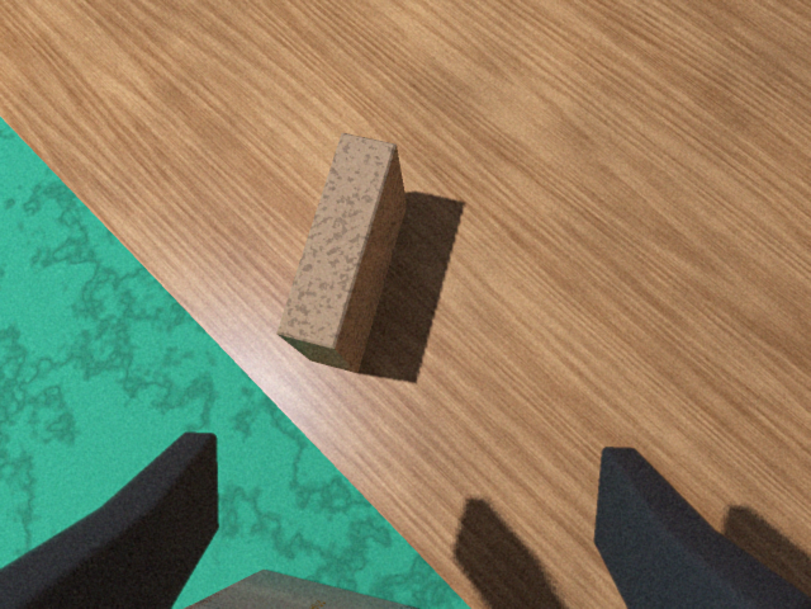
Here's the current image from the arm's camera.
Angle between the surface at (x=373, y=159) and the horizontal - 0°
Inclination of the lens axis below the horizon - 75°
